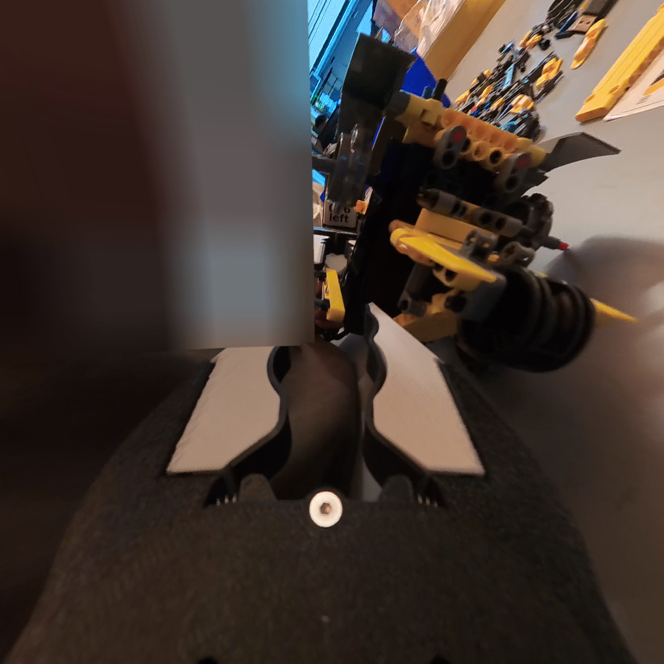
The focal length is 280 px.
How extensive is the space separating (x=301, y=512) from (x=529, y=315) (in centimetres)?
7.8

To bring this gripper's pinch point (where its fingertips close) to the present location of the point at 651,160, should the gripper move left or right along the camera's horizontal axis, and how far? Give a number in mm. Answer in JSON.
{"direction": "right", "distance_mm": 176}

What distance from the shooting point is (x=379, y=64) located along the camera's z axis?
0.112 metres

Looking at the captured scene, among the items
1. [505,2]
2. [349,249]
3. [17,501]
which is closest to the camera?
[17,501]

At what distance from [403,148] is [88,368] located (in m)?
0.233

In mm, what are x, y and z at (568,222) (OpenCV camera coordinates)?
(151, -70, 178)

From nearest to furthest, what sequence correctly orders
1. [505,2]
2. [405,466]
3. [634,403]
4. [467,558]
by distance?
[467,558]
[405,466]
[634,403]
[505,2]

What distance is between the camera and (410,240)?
0.105 meters

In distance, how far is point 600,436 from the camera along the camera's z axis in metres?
0.115

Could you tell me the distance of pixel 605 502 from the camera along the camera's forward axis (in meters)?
0.105

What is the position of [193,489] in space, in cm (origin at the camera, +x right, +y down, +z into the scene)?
(-2.9, 3.3, 5.9)

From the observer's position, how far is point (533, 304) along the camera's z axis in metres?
0.079

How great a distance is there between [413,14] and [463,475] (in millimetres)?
1019

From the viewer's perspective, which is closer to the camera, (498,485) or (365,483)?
(498,485)

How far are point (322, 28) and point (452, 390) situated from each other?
21.795 feet

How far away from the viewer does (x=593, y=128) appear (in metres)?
0.199

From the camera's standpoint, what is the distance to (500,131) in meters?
0.117

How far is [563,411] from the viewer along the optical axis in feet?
0.428

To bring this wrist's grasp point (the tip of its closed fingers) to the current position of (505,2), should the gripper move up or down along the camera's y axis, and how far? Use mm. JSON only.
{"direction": "up", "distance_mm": 649}

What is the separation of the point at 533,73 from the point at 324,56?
6178 mm

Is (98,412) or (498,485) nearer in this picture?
(498,485)

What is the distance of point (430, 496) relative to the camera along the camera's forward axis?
6.5cm

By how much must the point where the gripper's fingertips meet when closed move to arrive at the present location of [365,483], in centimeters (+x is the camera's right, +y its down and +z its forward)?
(2.5, 13.1, 6.2)

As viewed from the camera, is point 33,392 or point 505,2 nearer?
point 33,392

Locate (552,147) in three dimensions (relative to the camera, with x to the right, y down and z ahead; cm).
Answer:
(10.0, -8.4, 12.7)

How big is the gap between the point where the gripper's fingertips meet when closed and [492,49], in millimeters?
600
